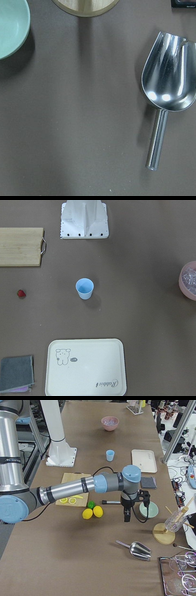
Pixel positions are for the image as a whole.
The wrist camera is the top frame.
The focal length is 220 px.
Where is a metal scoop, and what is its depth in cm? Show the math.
Pixel: (170, 84)
Endpoints: (149, 101), (194, 101)
Size in the image = 194 - 149 = 45 px
Real size: about 7.3 cm
Distance from the camera = focal length * real size / size in the image = 220 * 7.3 / 45 = 35.7 cm
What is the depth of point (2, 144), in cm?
37.3
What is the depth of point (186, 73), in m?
0.378
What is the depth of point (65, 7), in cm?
39.1
